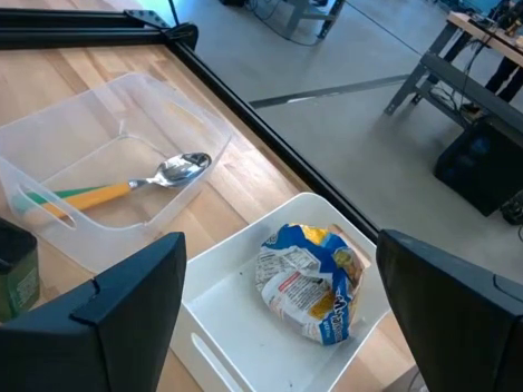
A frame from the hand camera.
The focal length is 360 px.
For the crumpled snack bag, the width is 88mm.
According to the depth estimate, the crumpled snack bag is 311mm from the camera.
